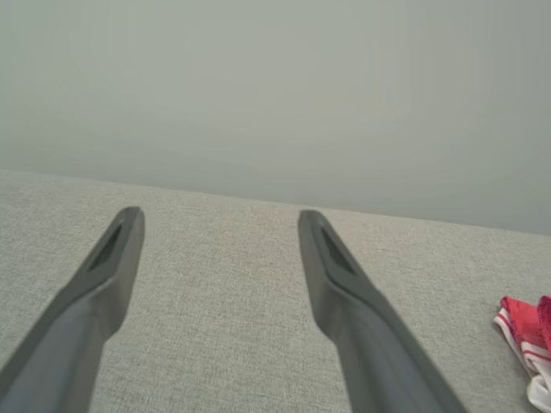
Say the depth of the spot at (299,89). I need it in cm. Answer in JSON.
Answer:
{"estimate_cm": 56.9}
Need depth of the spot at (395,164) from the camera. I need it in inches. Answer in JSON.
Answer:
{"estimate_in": 24.1}
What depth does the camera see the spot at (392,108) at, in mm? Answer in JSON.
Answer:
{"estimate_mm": 569}
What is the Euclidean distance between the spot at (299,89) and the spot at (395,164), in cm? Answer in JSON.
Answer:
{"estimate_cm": 18.1}
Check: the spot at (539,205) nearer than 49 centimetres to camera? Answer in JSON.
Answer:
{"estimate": false}
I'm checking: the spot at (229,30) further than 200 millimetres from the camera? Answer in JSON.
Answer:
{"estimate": true}
